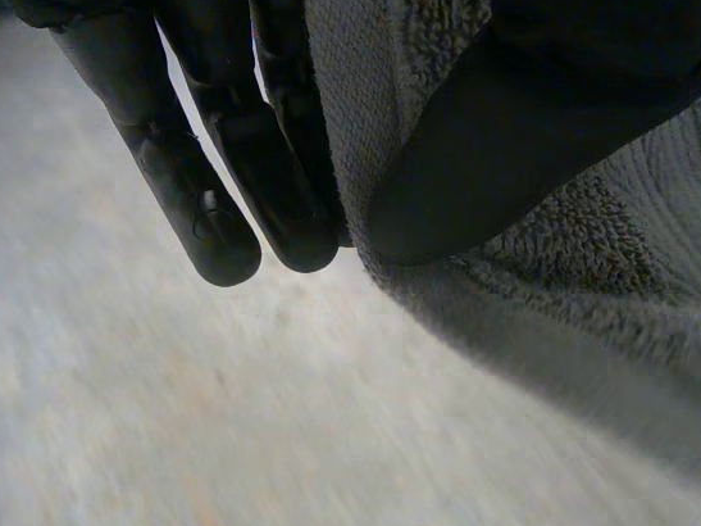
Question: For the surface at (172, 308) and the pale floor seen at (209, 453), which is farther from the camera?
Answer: the surface at (172, 308)

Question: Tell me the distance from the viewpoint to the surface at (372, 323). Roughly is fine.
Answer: approximately 60cm

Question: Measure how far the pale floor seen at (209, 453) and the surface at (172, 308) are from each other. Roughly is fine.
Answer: approximately 20cm

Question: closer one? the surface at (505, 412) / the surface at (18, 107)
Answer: the surface at (505, 412)

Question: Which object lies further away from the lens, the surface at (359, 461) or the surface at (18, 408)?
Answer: the surface at (18, 408)

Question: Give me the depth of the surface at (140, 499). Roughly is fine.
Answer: approximately 53cm

